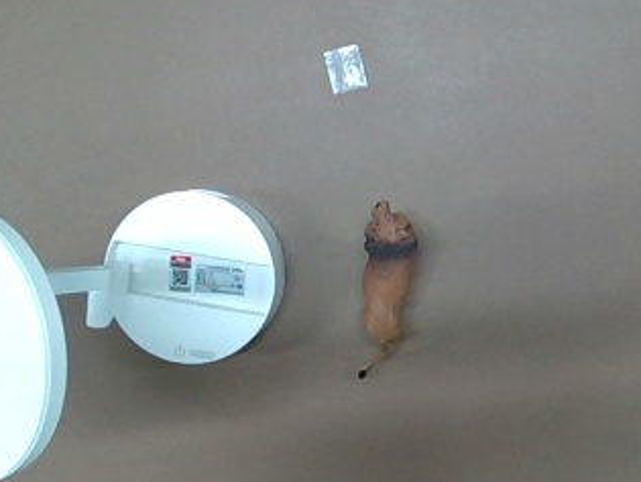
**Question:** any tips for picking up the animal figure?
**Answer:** Grip it gently around the middle of the body and keep clear of the thin tail.

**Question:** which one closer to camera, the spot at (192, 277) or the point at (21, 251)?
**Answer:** The point at (21, 251)

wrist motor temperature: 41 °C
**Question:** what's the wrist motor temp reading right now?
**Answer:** 41 °C

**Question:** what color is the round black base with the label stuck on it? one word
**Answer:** White

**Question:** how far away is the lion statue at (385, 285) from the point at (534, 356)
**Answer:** Roughly 5.1 in

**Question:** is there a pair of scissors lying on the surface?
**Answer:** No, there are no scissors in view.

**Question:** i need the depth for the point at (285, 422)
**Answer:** Roughly 22.7 in

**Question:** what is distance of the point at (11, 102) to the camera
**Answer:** Roughly 23.0 in

